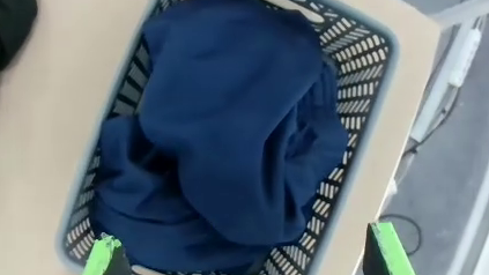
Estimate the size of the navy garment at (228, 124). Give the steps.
Physical size: about 24.2 cm
Edge pixels: (169, 269), (275, 12)
Apparent size = sqrt((275 - 169)^2 + (269 - 12)^2) = 278 px
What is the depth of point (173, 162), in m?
0.32
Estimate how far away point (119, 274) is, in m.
0.12
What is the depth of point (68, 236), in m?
0.33
